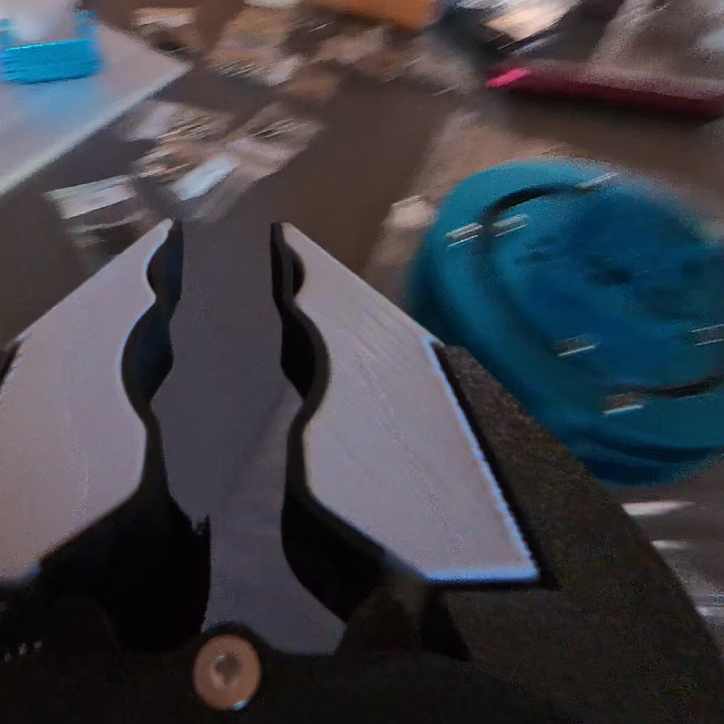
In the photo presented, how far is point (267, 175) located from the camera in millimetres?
316

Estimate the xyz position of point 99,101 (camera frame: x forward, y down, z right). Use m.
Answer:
(0.309, -0.154, -0.155)

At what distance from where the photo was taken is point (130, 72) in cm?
33.0

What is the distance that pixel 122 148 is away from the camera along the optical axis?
0.30m

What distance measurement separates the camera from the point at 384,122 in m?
0.37

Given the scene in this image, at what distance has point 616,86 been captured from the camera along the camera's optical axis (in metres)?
0.42

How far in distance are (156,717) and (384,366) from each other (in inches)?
2.22

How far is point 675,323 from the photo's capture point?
0.672 ft

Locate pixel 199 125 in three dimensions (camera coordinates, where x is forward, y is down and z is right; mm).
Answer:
(321, -139, -96)

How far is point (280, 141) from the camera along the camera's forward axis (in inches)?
13.10

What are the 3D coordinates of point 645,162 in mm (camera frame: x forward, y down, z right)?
(408, -131, 170)

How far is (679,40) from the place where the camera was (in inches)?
20.43

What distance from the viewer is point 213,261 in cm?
27.5
